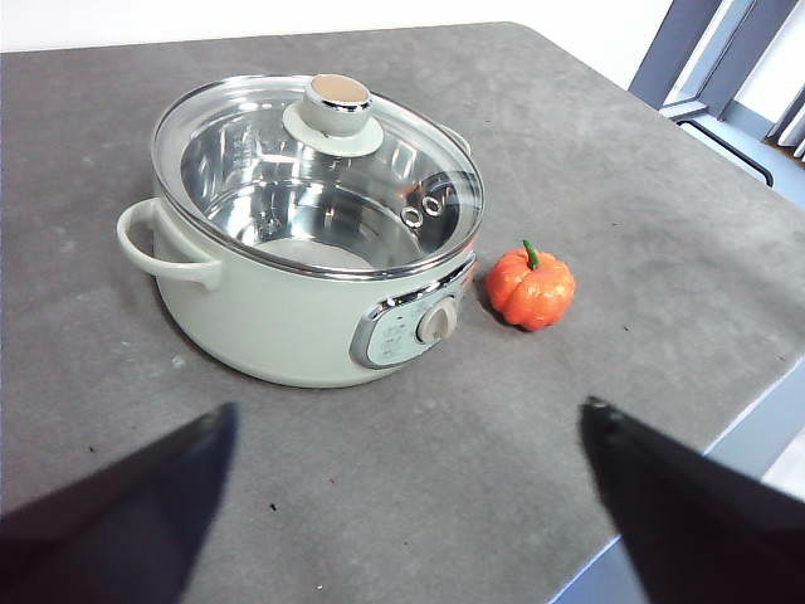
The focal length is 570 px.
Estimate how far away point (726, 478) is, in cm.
9.2
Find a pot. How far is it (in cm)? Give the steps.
Position in the image: (288, 310)
Edge pixels: (153, 168), (463, 291)
Apparent size = √((463 - 153)² + (291 - 168)²) = 334 px
Actual size ≈ 22.6 cm
Distance = focal length · actual size / apparent size = 570 · 22.6 / 334 = 38.6 cm
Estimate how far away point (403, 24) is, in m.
1.044
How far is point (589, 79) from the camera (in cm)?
104.9
